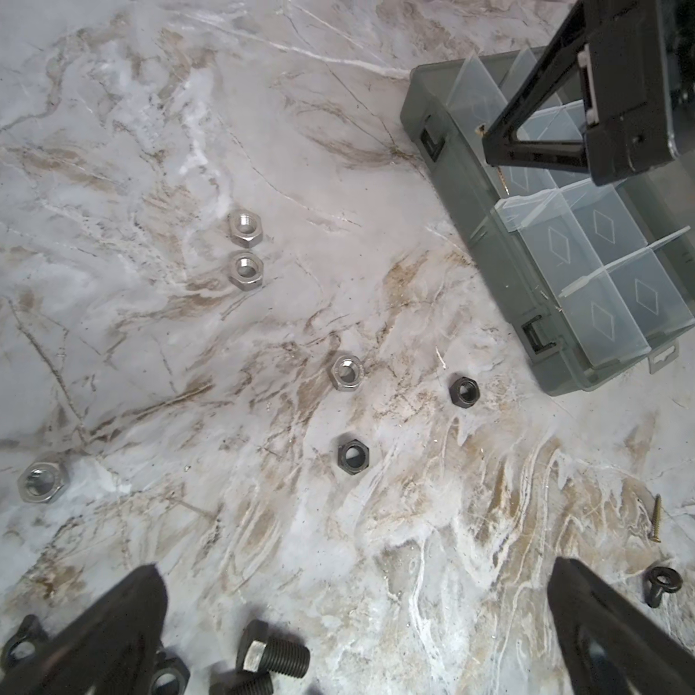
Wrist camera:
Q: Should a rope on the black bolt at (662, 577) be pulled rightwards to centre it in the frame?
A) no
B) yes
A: A) no
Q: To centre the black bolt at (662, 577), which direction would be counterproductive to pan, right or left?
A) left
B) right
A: A) left
